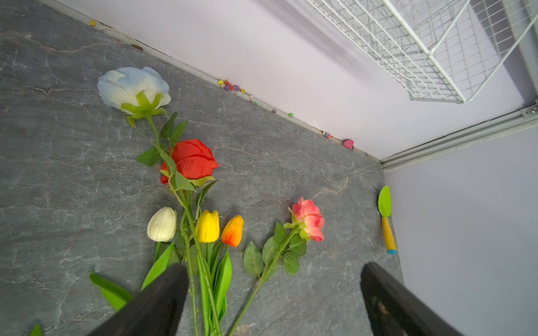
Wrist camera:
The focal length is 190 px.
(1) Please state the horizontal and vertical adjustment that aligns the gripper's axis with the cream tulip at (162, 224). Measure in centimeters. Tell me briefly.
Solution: It's 14.6 centimeters to the left and 9.2 centimeters down.
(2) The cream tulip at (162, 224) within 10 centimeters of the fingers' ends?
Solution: no
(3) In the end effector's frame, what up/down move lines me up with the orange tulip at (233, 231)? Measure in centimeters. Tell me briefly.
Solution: It's 13.7 centimeters down in the gripper's frame.
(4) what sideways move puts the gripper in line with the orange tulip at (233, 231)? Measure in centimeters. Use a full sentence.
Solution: Taken left-right from the claw, the orange tulip at (233, 231) is located 6.1 centimeters to the left.
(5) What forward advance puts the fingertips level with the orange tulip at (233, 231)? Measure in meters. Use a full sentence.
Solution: The gripper's remaining advance to be level with the orange tulip at (233, 231) is 0.163 meters.
